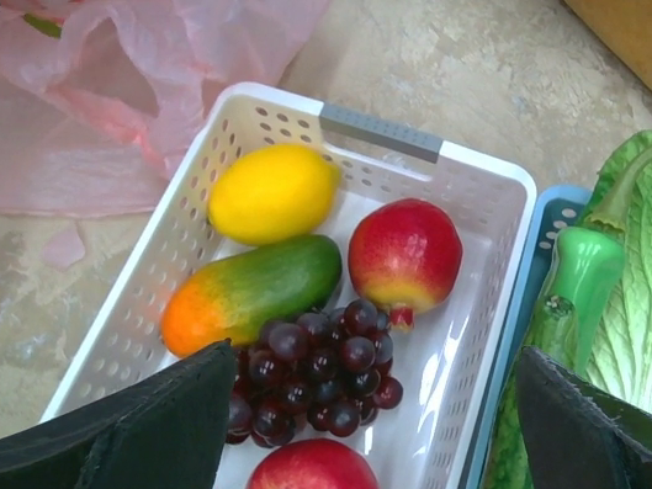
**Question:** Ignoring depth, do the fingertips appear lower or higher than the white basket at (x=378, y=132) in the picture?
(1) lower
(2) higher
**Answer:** 1

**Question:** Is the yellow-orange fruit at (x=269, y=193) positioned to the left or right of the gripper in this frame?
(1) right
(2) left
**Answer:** 2

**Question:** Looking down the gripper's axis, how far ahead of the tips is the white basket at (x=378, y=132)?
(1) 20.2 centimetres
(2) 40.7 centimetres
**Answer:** 1

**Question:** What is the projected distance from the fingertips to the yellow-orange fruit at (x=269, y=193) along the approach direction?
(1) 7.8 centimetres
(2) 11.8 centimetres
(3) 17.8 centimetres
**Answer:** 3

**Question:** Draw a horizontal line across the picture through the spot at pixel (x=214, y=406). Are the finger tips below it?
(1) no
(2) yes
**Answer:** 1

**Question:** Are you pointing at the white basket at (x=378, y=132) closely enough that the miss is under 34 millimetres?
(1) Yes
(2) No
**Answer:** 2

